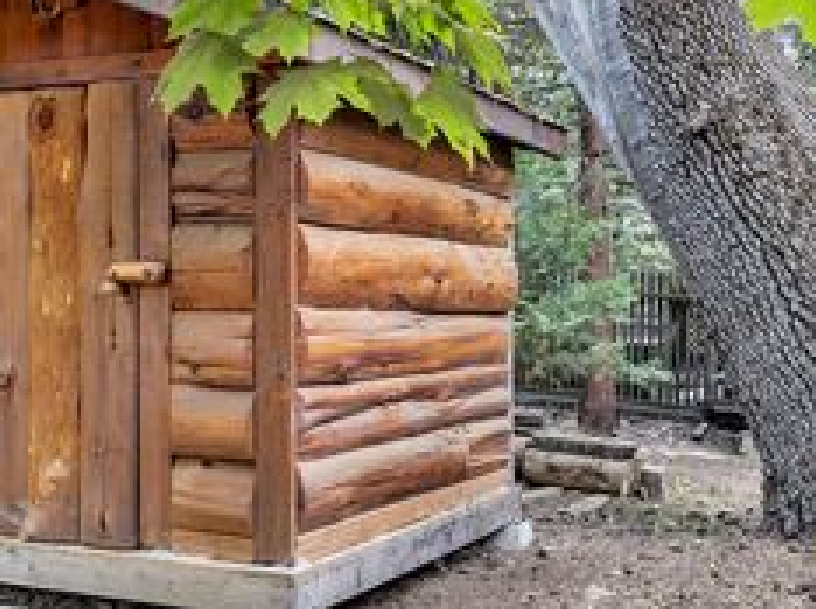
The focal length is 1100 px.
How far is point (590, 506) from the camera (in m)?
6.947
